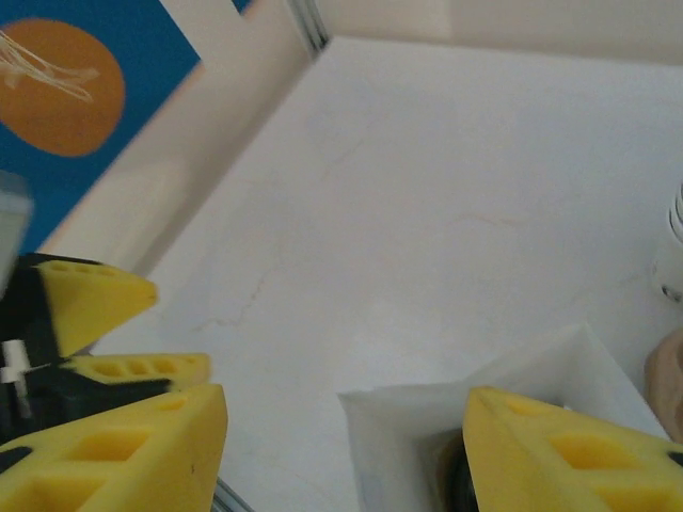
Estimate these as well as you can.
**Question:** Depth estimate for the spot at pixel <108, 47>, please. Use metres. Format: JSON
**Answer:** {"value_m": 0.556}

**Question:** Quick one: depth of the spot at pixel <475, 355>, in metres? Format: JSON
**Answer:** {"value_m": 0.434}

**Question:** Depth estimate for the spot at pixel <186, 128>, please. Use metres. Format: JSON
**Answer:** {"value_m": 0.688}

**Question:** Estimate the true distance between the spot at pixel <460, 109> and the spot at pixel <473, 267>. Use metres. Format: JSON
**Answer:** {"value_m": 0.257}

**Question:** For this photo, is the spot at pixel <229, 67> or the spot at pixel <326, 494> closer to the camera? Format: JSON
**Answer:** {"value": "spot at pixel <326, 494>"}

